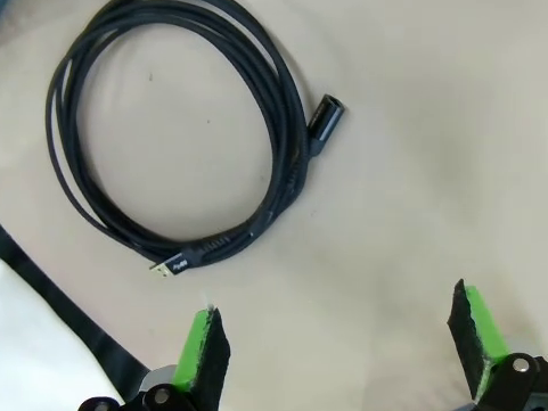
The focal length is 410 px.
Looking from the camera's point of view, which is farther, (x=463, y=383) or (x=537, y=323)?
(x=463, y=383)

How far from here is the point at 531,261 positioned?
0.237 meters

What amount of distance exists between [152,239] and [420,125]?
18.6 cm

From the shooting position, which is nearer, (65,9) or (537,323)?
(65,9)

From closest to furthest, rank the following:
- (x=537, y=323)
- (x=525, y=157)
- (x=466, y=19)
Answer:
(x=466, y=19)
(x=525, y=157)
(x=537, y=323)

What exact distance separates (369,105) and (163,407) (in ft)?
0.592

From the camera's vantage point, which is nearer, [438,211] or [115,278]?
[438,211]

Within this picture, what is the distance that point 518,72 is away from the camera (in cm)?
18.9

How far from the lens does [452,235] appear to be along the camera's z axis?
24.0cm

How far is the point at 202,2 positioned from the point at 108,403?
19.6cm

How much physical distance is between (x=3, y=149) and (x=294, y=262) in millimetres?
239

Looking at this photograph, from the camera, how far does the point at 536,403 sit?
84mm

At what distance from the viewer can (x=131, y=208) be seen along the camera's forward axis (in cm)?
27.4

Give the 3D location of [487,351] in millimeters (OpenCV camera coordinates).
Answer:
(59, 40, 98)

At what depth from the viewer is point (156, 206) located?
0.885 feet

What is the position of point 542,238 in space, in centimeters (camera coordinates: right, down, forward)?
(17.4, 2.1, 22.8)

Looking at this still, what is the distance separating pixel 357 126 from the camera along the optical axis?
0.222 meters

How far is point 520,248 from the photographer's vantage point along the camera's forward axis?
0.235 m

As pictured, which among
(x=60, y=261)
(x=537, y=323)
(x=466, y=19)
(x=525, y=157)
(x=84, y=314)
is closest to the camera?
(x=466, y=19)

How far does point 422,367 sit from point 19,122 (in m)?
0.358

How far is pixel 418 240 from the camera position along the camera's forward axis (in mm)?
246

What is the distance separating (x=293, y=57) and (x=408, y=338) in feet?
0.690

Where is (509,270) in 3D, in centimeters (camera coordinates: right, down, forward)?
(15.7, 4.3, 24.3)
